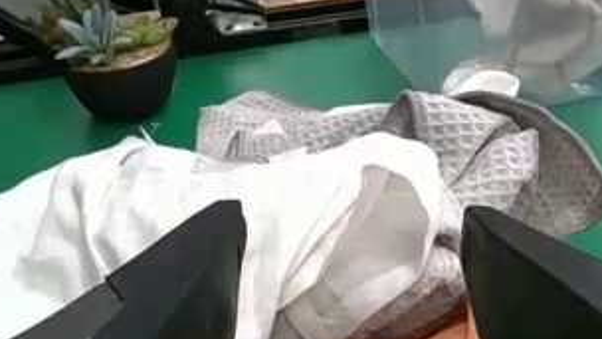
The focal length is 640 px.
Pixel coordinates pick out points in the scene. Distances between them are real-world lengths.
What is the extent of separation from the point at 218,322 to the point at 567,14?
465mm

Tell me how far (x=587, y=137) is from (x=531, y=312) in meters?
0.46

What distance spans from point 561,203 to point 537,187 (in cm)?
1.4

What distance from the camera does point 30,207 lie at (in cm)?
37.4

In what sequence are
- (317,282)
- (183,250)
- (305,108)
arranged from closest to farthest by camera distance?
(183,250)
(317,282)
(305,108)

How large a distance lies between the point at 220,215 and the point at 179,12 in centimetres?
60.5

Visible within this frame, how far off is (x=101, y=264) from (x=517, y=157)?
21.0cm

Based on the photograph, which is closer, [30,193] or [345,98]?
[30,193]

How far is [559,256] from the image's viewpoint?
0.275 feet

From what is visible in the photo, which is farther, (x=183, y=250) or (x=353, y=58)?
(x=353, y=58)

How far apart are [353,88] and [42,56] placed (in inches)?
12.88

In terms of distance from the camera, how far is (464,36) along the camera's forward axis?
18.59 inches

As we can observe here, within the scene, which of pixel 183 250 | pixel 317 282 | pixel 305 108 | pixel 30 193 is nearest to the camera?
pixel 183 250

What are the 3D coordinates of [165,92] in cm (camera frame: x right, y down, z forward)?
(-12.2, -7.0, 57.1)

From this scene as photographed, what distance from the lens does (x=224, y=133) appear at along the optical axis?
509 millimetres

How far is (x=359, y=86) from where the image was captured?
0.59 meters

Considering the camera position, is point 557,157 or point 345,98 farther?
point 345,98

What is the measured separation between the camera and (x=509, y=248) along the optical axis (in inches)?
3.42

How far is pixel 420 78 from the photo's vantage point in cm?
55.9

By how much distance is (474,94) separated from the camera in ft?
1.13

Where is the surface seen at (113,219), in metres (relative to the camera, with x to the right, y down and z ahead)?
(-0.091, 0.024, 0.312)

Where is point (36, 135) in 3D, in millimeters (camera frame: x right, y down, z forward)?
(-234, -30, 563)

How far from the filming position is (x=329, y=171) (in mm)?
264
